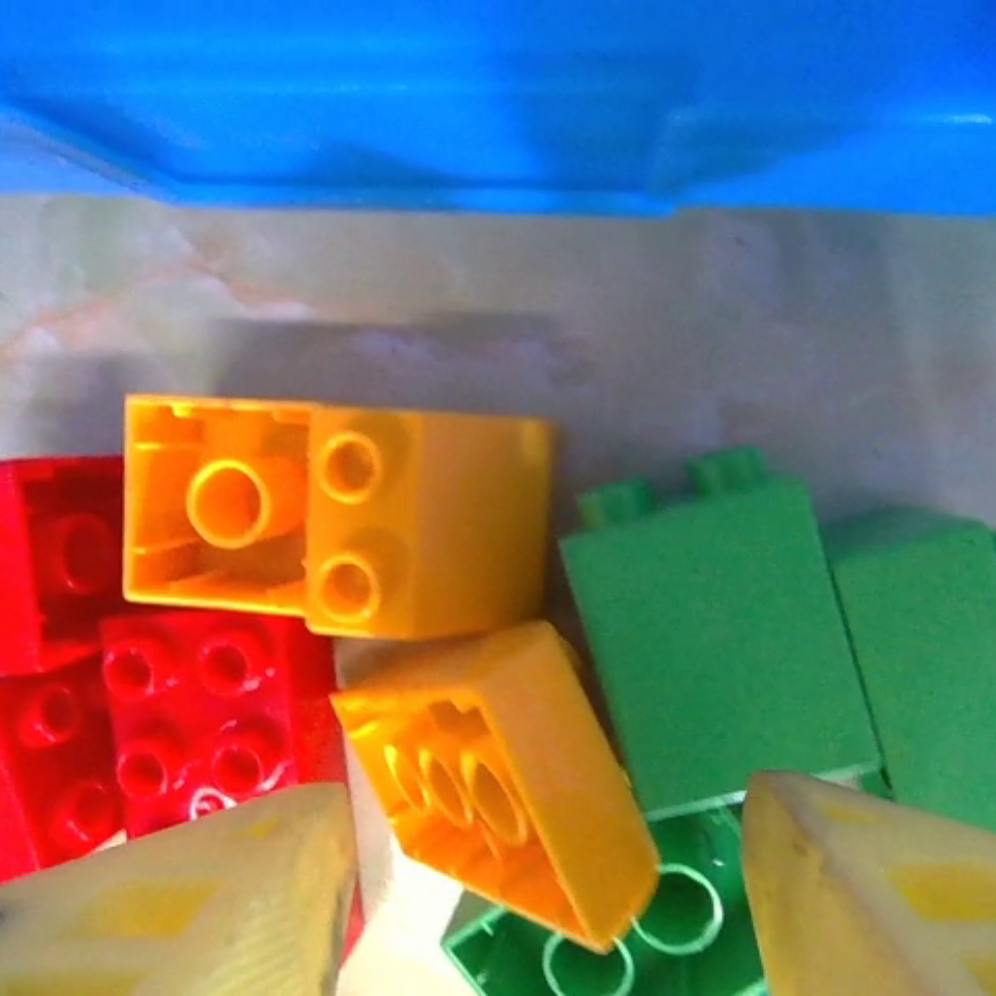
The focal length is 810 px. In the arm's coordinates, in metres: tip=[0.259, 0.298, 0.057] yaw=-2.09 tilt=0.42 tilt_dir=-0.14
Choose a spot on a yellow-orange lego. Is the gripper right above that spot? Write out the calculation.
Yellow-orange lego: pixel (501, 824)
Where the gripper would land: (548, 815)
Error right in the image ≈ -0.007 m
Error up in the image ≈ -0.003 m
Image right, in the arm's axes = (cos(yaw), sin(yaw)) = (cos(-2.09), sin(-2.09)) = (-0.496, -0.868)
Image up, in the arm's axes = (-sin(yaw), cos(yaw)) = (0.868, -0.496)
Move = error right × image right + error up × image up = -0.007 × (-0.496, -0.868) + (-0.003) × (0.868, -0.496) = (0.001, 0.008) m
New position = tip + move = (0.259, 0.298) + (0.001, 0.008) = (0.260, 0.306) m
Distance to move = √(0.001² + 0.008²) = 0.008 m
Lined up (within 0.02 m)? 0.008 < 0.02, so yes
